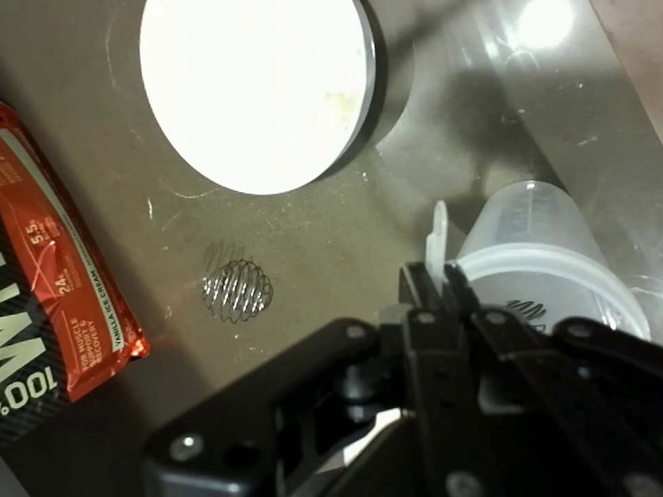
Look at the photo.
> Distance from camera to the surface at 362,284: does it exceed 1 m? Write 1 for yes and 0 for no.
0
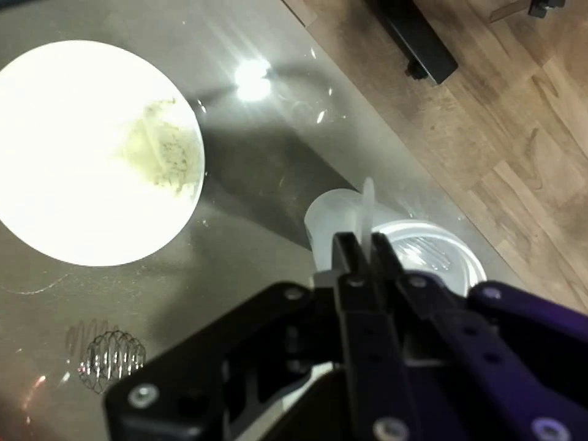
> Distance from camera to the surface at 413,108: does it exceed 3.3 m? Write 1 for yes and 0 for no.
0
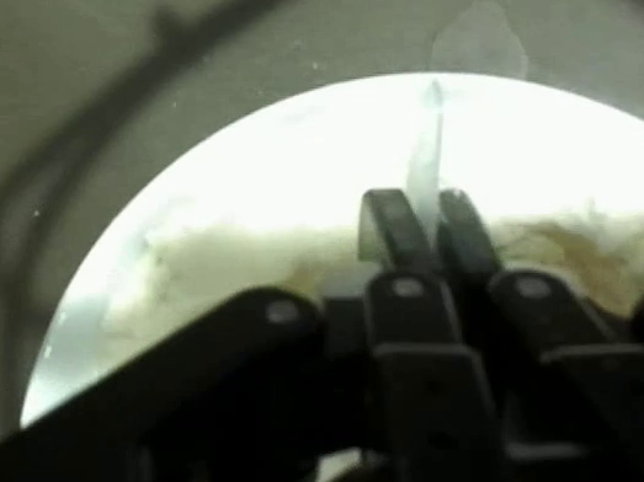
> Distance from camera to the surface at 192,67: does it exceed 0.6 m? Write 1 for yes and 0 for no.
0
